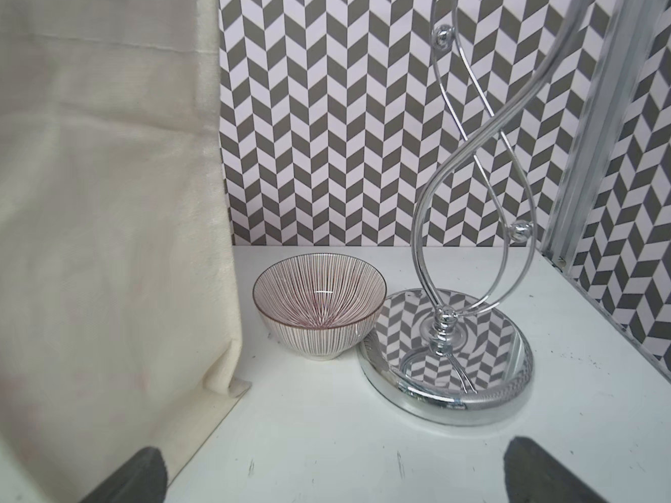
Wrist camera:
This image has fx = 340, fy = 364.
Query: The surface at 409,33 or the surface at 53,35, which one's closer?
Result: The surface at 53,35
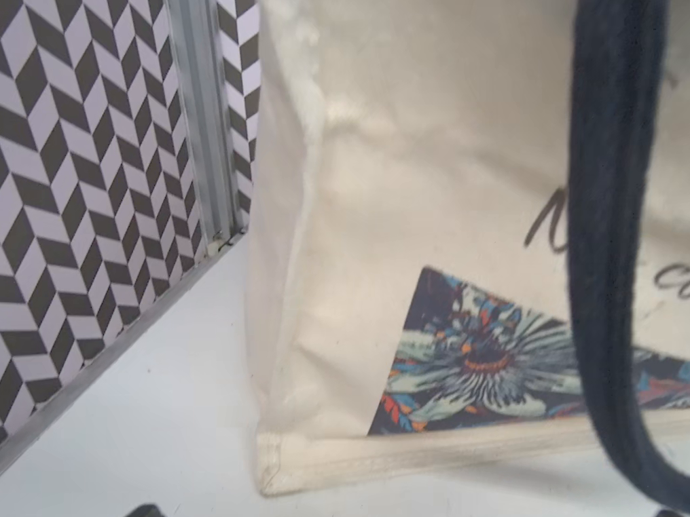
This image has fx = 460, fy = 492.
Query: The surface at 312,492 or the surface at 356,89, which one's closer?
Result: The surface at 356,89
